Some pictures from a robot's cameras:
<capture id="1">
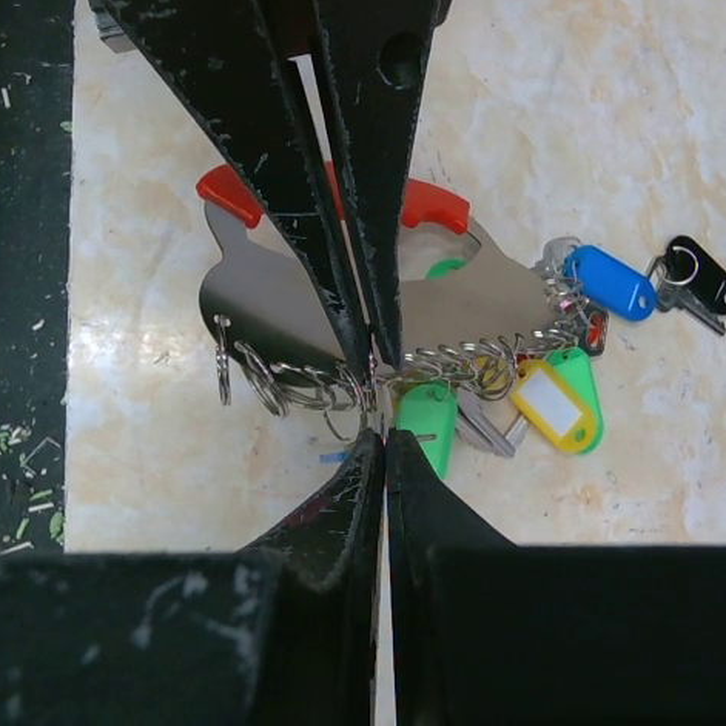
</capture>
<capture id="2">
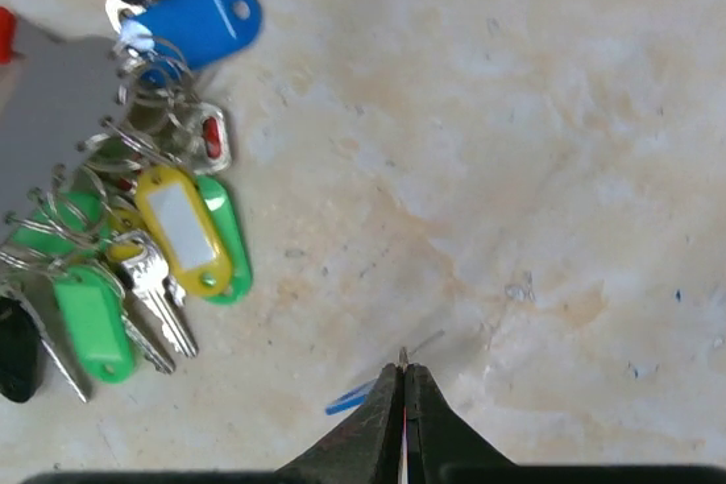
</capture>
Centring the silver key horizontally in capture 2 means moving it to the right.
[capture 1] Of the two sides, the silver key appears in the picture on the right.
